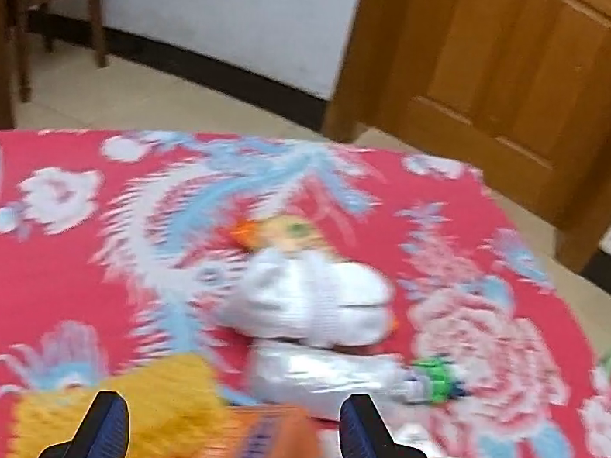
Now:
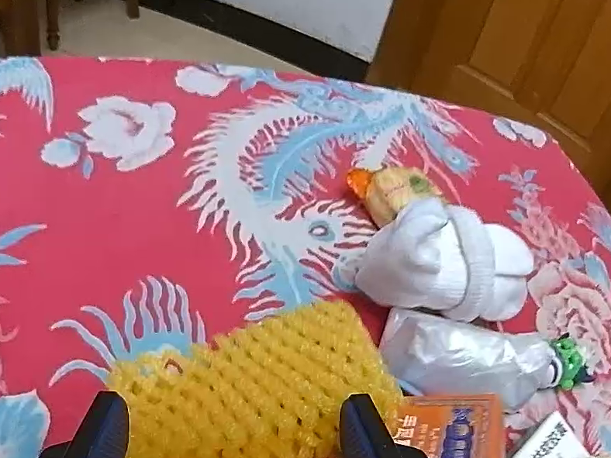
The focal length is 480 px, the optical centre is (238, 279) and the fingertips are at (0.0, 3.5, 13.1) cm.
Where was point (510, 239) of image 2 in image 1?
[364, 273]
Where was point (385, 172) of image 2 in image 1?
[272, 221]
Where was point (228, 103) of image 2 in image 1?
[145, 168]
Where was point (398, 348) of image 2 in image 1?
[252, 371]
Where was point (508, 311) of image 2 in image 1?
[369, 336]
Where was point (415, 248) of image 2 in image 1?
[256, 290]
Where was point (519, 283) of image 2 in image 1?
[371, 311]
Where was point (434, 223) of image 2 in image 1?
[268, 269]
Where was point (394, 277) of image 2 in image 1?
[244, 314]
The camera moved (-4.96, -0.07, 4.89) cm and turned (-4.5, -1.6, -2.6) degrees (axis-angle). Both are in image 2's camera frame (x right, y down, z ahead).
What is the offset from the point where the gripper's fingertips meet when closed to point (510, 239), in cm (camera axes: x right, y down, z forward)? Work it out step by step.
Same point in image 1: (364, 273)
Lens distortion: too large to triangulate
Estimated depth ≈ 18.6 cm
Right of the camera ≈ 11.9 cm
Down from the camera ≈ -1.8 cm
From the fingertips = (right, down, depth) - fingertips = (11.9, -1.8, 18.6) - (0.0, 3.5, 13.1) = (11.9, -5.3, 5.5) cm
Would closing now pinch that exact spot? no
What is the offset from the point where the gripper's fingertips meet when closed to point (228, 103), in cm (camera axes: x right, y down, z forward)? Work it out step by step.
Same point in image 1: (145, 168)
Lens distortion: small
Without the rotation = (145, 168) rotated by (4.5, 1.6, 2.6) degrees = (163, 124)
Parallax in x = 163 - 228 = -65 px
Pixels from centre = 163 - 238 = -75 px
Depth = (focal length * move right - pixels from centre * move ahead) / parallax = (480 * (-4.96) - (-75) * 4.89) / (-65) = (-2380.8 - (-366.75)) / (-65) = -2014.05 / (-65) = 31.0 cm
Right of the camera ≈ -0.7 cm
Down from the camera ≈ -11.9 cm
From the fingertips = (right, down, depth) - fingertips = (-0.7, -11.9, 31.0) - (0.0, 3.5, 13.1) = (-0.7, -15.4, 17.9) cm
Would closing now pinch that exact spot? no
